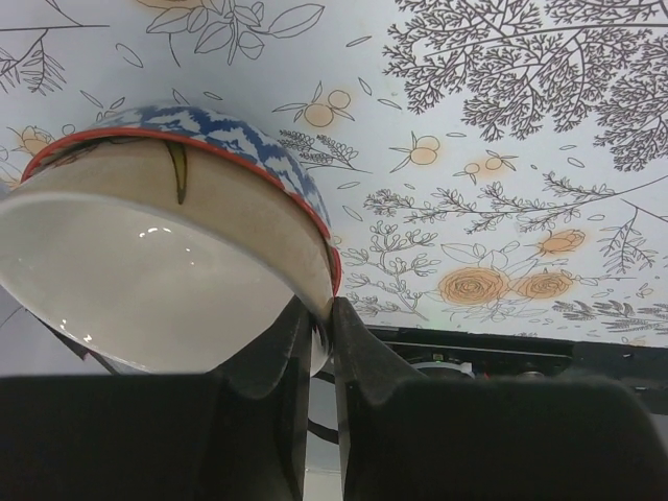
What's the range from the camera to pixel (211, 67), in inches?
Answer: Around 6.1 in
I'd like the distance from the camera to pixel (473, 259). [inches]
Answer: Around 8.9 in
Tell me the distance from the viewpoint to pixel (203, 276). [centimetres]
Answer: Around 17.6 cm
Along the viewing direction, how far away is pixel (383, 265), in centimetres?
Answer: Around 23.8 cm
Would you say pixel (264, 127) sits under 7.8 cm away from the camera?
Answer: No
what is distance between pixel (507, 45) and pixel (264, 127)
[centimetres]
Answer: Around 9.6 cm
